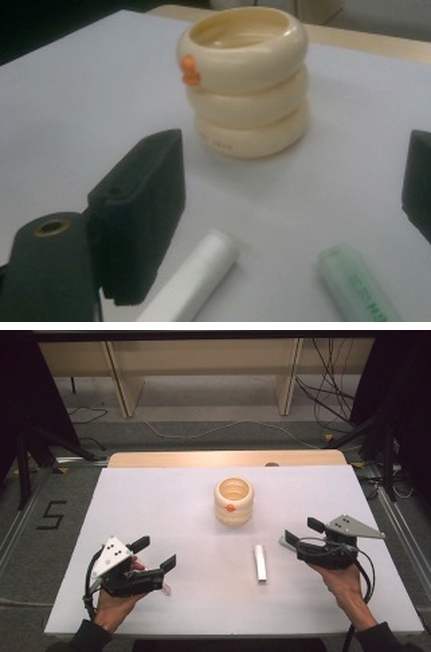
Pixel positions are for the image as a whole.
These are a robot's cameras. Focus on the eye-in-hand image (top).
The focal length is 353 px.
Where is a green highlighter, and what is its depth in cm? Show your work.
Pixel: (360, 292)
Opposite edges: (334, 304), (375, 278)
Size in pixels = √((375 - 334)² + (304 - 278)²) = 49 px
Actual size ≈ 2.7 cm
Distance from the camera = focal length × actual size / size in pixels = 353 × 2.7 / 49 = 19.5 cm
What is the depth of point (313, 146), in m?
0.30
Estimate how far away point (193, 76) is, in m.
0.25
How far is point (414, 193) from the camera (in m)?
0.10
